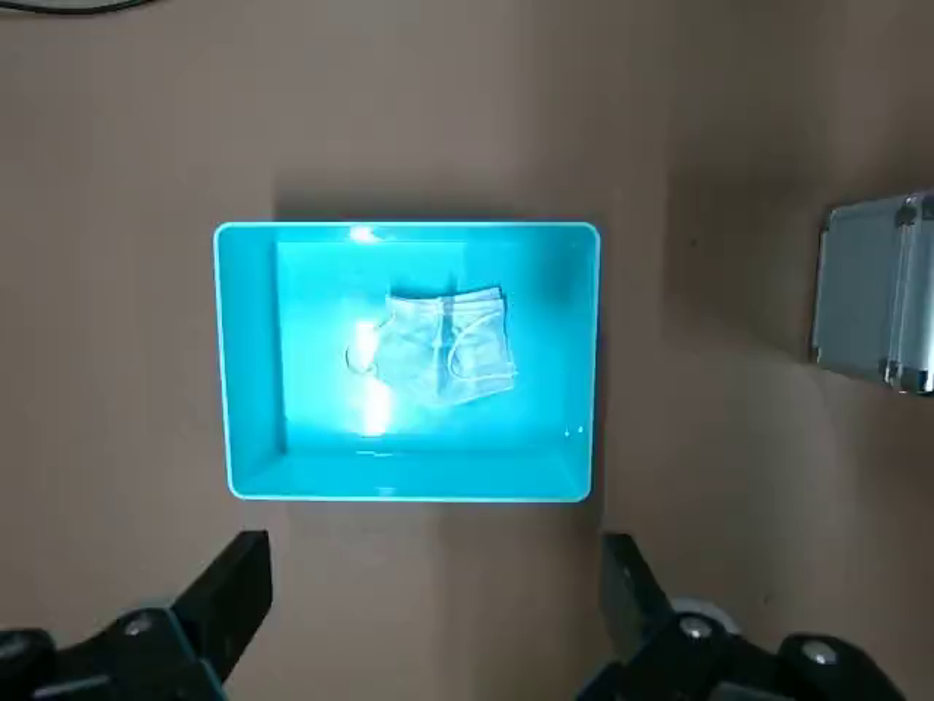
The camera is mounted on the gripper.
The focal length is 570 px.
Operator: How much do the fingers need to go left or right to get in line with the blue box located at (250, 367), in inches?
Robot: Left: 8.0 in
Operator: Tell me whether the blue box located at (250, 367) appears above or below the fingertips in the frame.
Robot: Above
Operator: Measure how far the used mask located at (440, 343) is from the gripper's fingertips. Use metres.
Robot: 0.424 m
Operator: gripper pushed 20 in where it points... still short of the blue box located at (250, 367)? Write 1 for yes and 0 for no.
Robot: 0
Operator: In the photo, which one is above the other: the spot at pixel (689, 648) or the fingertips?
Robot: The fingertips
